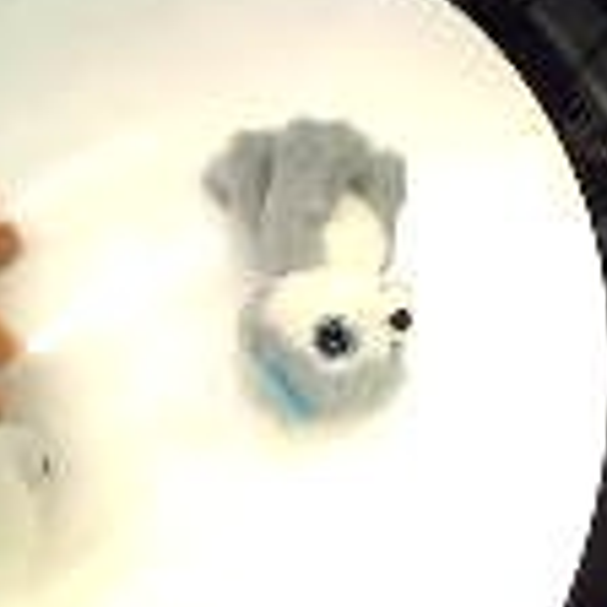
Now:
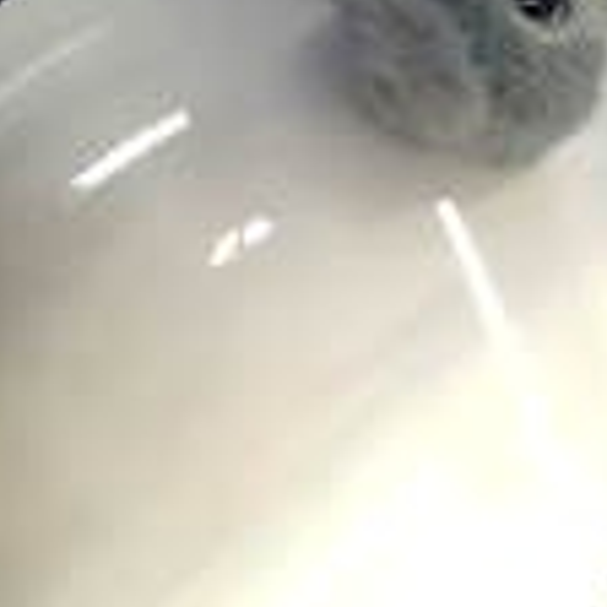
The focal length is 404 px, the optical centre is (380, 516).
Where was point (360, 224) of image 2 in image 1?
[268, 463]
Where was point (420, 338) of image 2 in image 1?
[302, 525]
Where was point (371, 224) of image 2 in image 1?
[275, 463]
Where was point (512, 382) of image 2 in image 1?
[366, 548]
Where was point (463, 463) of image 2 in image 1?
[332, 597]
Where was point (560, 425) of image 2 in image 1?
[409, 574]
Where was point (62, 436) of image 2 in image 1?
[107, 562]
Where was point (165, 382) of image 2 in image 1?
[162, 543]
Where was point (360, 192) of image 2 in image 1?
[269, 444]
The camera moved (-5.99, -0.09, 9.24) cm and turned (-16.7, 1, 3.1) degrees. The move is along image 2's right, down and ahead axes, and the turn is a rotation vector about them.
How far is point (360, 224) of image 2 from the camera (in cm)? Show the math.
Same point in image 1: (268, 463)
Lens distortion: too large to triangulate
Estimated depth ~ 9.9 cm
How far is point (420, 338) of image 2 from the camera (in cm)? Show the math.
Same point in image 1: (302, 525)
Lens distortion: too large to triangulate
Estimated depth ~ 11.8 cm
